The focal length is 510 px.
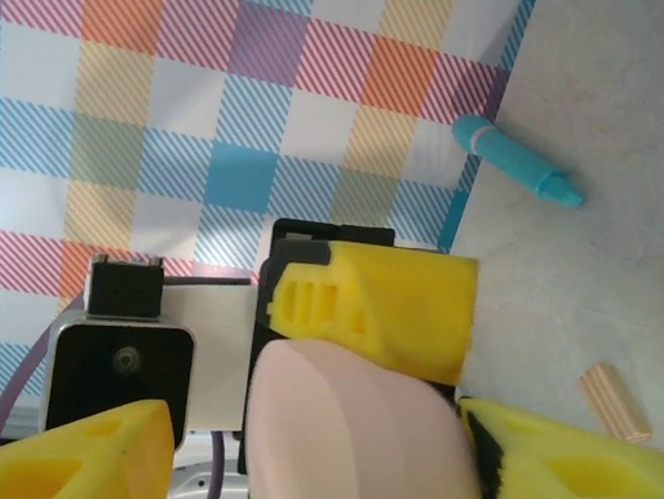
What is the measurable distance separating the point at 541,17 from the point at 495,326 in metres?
0.356

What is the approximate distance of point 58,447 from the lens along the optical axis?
7.1 centimetres

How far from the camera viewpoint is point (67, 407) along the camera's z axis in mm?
140

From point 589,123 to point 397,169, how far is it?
0.274 metres

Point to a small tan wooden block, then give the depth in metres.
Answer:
(615, 402), 0.399 metres

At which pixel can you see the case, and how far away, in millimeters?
[348, 453], 71 millimeters

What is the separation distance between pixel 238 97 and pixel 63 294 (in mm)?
367

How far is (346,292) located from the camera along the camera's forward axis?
4.22 inches

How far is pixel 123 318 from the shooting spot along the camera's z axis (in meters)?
0.155

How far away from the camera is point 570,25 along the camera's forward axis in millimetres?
535

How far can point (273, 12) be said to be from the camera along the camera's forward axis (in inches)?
23.85

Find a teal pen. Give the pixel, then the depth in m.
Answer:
(516, 164), 0.536 m

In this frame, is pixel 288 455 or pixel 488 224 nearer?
pixel 288 455

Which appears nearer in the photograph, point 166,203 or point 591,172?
point 591,172

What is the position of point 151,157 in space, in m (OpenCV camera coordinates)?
(-0.234, -0.120, 0.643)

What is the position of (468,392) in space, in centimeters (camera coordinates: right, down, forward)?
(15.9, 16.7, 60.8)

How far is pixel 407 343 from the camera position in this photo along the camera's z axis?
0.096 meters

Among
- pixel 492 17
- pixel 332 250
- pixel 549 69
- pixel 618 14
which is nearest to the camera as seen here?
pixel 332 250

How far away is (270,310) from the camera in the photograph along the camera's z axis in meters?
0.157

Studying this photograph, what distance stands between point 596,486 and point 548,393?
45.3 centimetres
